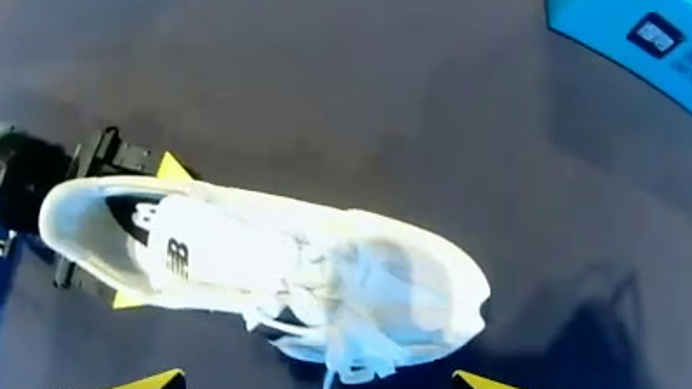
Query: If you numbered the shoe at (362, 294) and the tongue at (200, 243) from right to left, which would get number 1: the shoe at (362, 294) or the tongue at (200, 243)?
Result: the shoe
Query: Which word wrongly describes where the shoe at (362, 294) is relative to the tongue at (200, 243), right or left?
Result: left
